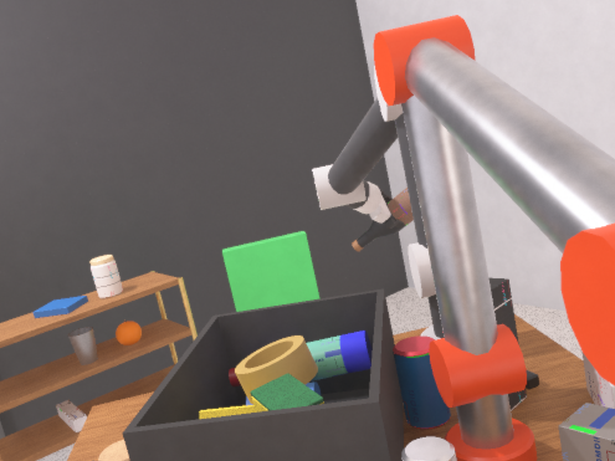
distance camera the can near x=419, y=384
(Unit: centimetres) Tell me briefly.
Maybe 94 centimetres.
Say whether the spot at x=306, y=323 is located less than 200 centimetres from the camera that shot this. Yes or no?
yes
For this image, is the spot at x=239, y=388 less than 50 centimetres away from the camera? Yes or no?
no
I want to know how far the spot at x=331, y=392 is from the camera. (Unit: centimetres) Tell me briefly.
Approximately 113 centimetres.
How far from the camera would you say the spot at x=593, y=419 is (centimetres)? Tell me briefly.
76 centimetres, roughly.
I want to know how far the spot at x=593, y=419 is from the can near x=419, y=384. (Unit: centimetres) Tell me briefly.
approx 24 centimetres
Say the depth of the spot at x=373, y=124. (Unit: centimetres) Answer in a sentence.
The depth is 123 centimetres.
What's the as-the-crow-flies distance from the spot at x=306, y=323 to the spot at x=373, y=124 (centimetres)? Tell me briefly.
About 39 centimetres, straight-line.
